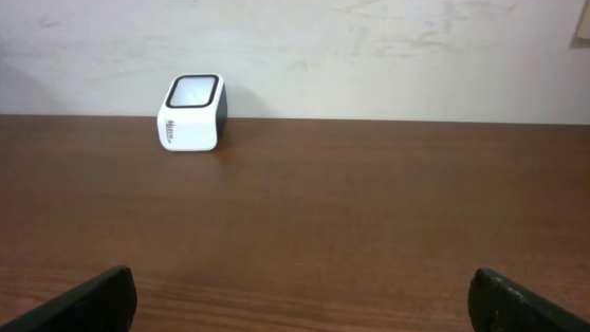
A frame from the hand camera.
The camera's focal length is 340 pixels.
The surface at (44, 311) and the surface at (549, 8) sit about 65.6 cm from each other.
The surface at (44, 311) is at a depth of 6.8 cm.
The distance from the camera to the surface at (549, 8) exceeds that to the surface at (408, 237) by 14.0 cm.
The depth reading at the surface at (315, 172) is 47.0 cm.
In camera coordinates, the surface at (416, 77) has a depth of 57.0 cm.
